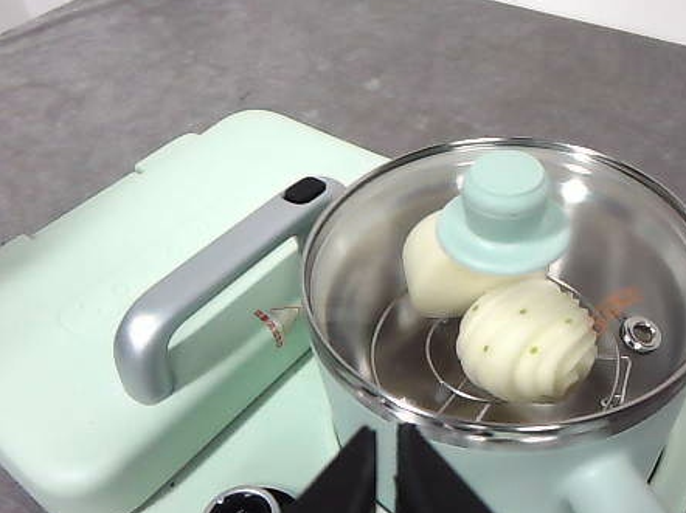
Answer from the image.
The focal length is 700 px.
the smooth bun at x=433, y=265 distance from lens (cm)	30.7
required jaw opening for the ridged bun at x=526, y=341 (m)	0.054
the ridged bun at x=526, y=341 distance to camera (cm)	27.1
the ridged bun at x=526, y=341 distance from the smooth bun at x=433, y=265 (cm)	5.8
